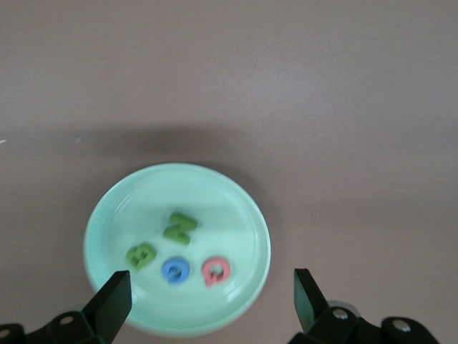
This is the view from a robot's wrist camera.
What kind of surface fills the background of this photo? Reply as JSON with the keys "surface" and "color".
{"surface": "plain, smooth, flat surface", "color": "greyish brown"}
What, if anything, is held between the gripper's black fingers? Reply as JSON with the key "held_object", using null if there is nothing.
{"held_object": null}
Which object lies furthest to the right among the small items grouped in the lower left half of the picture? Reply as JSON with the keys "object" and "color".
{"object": "letter R", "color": "pink-red"}
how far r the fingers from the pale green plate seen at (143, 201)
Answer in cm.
16.7 centimeters
